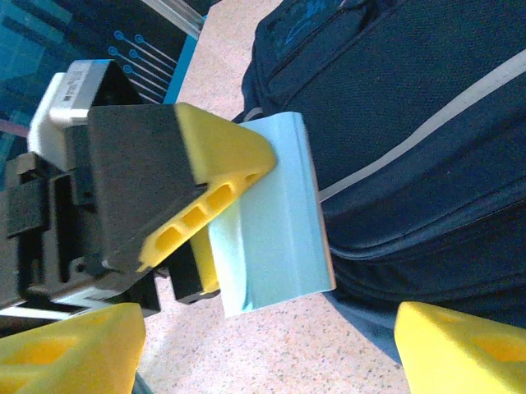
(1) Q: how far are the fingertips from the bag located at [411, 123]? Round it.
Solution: 15 centimeters
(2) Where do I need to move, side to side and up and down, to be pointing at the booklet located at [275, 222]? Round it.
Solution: 0 centimeters to the right and 1 centimeter up
